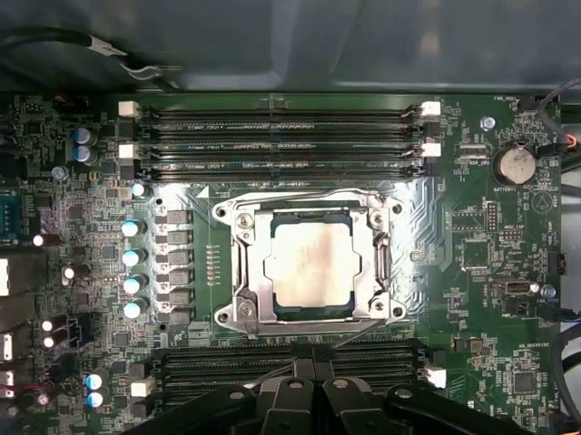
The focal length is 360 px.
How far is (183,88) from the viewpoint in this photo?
18.8cm

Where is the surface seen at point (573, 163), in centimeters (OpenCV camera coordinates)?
(16.9, -3.5, 21.2)

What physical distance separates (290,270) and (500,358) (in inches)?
5.21

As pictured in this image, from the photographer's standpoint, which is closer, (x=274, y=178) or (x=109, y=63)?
(x=109, y=63)

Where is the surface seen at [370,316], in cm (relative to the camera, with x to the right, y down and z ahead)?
(4.3, 5.1, 19.1)

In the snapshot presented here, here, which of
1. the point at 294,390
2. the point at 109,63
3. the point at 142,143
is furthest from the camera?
the point at 142,143

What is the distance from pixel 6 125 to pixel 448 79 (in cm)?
22.5

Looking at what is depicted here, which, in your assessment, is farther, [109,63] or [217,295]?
[217,295]

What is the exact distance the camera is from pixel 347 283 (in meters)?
0.188

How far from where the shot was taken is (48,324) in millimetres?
175

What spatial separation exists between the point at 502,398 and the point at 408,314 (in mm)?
75

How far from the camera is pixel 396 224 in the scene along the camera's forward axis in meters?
0.197

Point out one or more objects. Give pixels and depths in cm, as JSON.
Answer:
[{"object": "motherboard", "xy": [455, 236], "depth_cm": 19.9}, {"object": "cpu", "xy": [311, 265], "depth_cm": 18.7}]

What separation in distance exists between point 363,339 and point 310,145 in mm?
110

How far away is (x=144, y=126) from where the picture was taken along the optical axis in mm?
175

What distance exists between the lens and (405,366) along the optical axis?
0.195m

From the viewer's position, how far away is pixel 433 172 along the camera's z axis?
7.05 inches

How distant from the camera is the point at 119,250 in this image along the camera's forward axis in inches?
7.41
